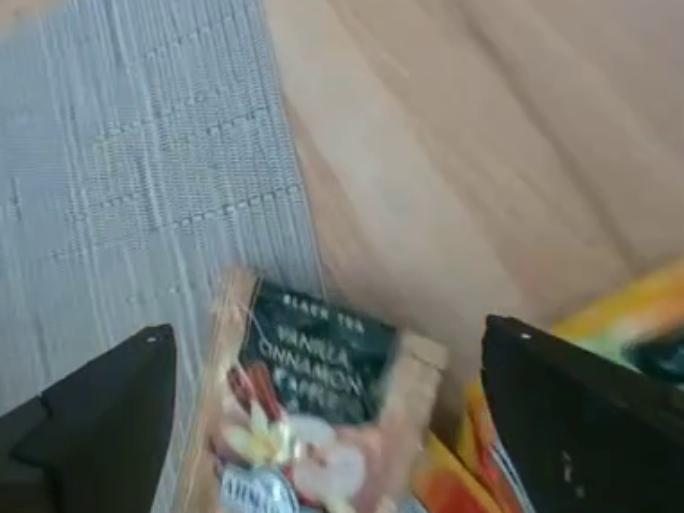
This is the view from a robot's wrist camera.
Q: If the gripper's shell got scuffed by the orange sachet at (x=641, y=336), which side, right or left in the camera's view, would the scuff most likely be on? Return JSON.
A: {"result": "right"}
Q: In image pixels, stepping by dx = x of the pale vanilla-cinnamon sachet at (x=309, y=408) minus x of the orange sachet at (x=641, y=336) moves you which way, right or left? Return JSON.
A: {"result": "left"}
